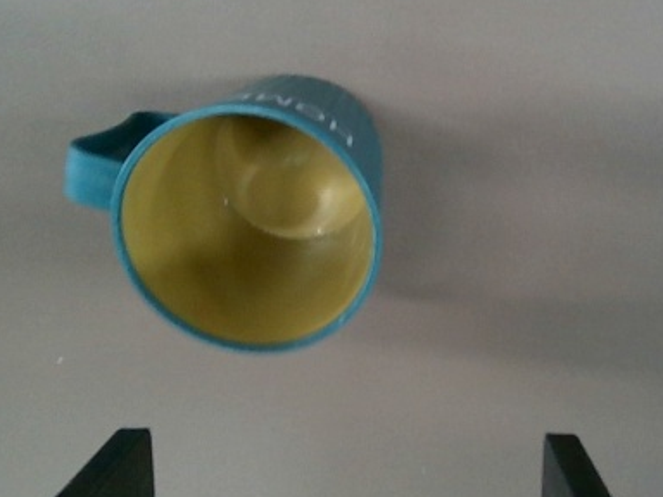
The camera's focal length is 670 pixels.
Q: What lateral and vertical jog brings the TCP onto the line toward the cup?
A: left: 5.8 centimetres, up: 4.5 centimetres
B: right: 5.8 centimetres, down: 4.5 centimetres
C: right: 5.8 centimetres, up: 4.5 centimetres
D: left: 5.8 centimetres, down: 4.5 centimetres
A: A
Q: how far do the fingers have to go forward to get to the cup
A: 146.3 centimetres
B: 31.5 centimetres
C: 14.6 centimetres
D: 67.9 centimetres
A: C
